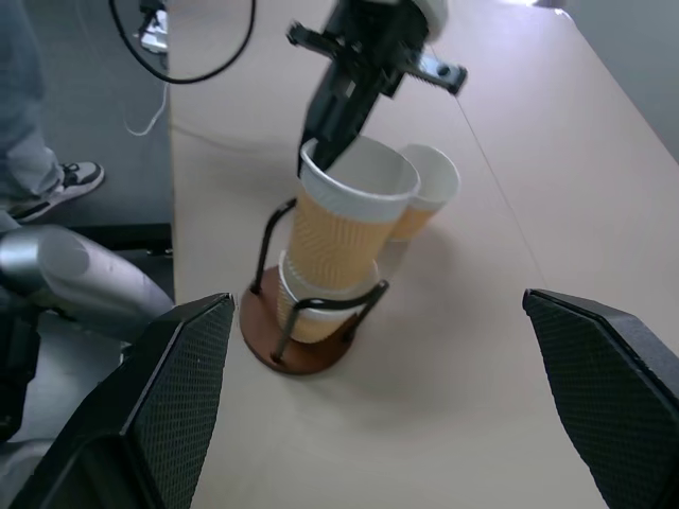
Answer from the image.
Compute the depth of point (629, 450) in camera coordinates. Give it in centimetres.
Maybe 6.6 centimetres.
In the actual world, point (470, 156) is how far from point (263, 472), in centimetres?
Estimated: 44.5 centimetres.
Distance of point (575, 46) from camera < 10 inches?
no
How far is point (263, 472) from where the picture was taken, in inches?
Looks like 12.2 inches.
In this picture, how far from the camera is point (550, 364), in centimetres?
Looks like 9.3 centimetres.
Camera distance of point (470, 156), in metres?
Roughly 0.552 metres from the viewpoint.
